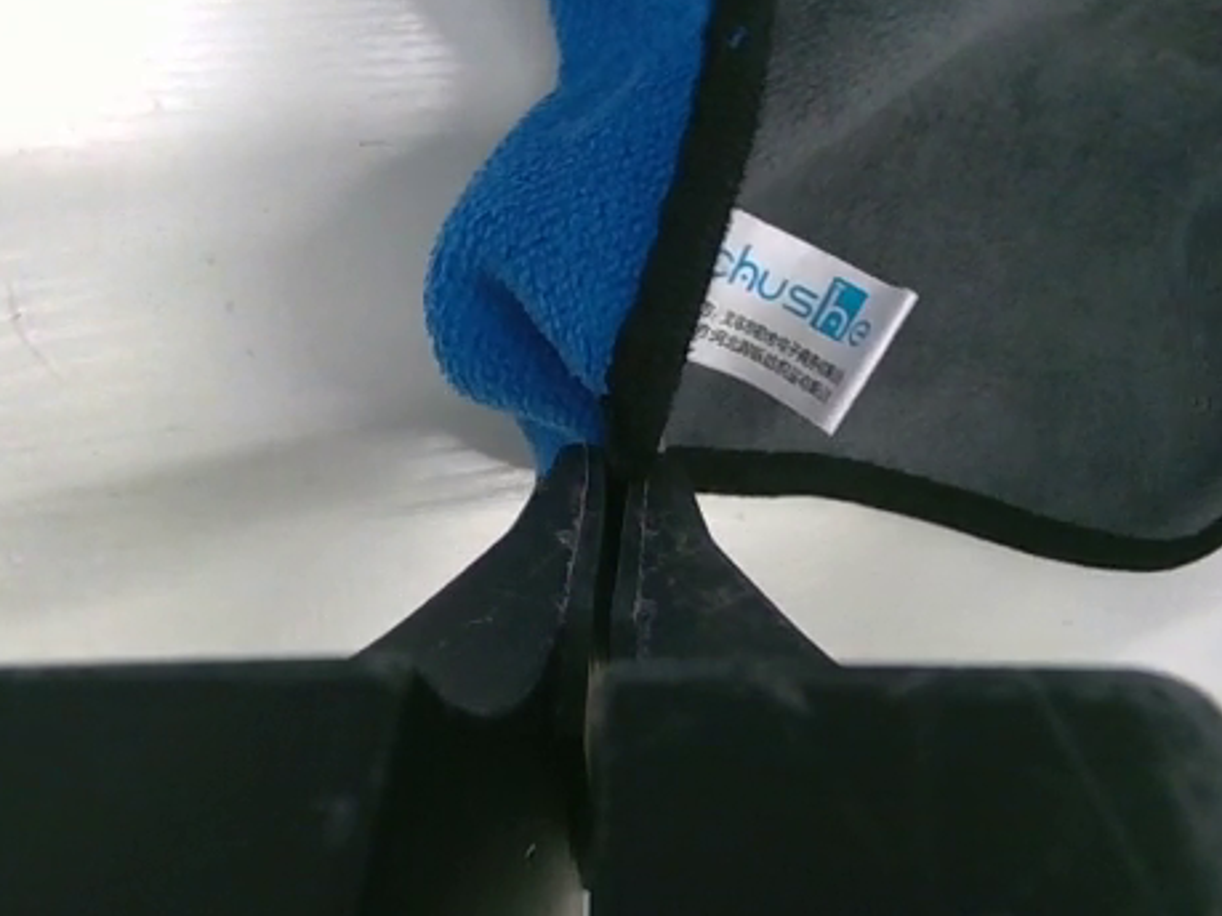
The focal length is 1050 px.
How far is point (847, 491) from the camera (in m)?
0.24
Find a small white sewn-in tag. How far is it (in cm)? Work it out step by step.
Location: (797, 326)
Edge pixels: (761, 390), (827, 253)
Span in pixels = √((827 − 761)² + (390 − 253)²) = 152 px
Physical span ≈ 3.2 cm
Depth = focal length × physical span ÷ span in pixels = 1050 × 3.2 ÷ 152 = 22.1 cm
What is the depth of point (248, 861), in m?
0.03
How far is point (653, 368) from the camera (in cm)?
14.8
